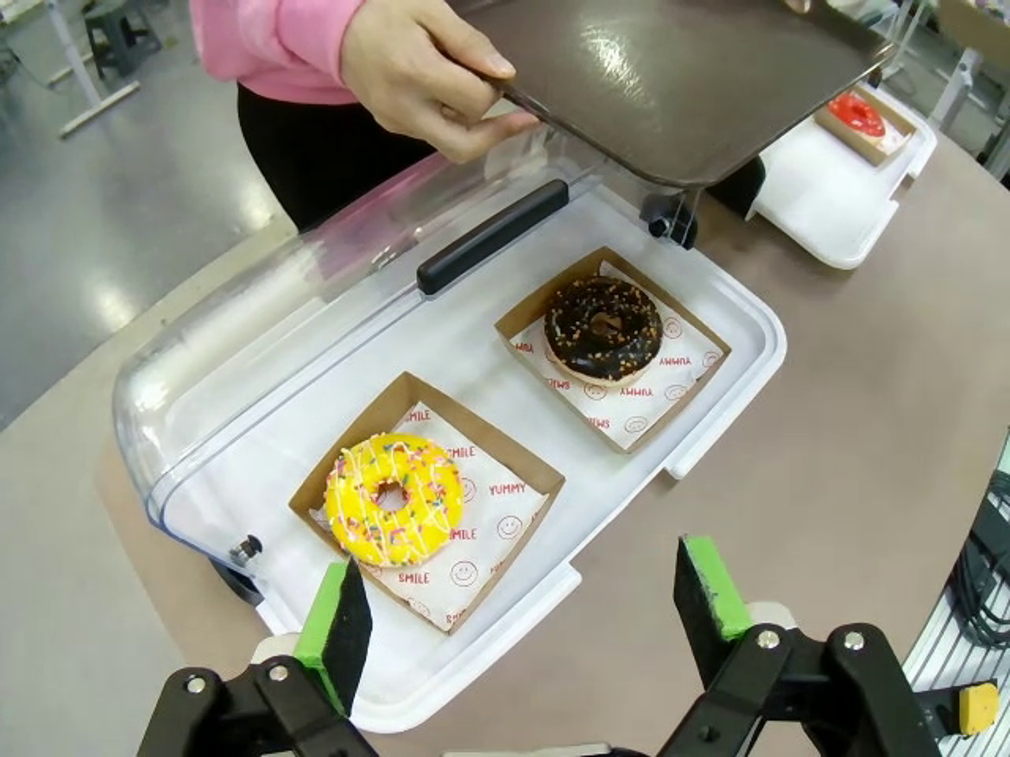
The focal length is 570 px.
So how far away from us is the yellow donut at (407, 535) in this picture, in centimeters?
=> 35.4 cm
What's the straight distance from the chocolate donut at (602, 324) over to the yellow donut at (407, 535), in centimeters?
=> 21.5 cm
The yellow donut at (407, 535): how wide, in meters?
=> 0.091 m
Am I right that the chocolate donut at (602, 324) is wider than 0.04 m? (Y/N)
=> Y
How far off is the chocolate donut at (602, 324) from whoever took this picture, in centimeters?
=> 43.6 cm
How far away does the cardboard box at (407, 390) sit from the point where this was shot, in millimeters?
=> 413 mm
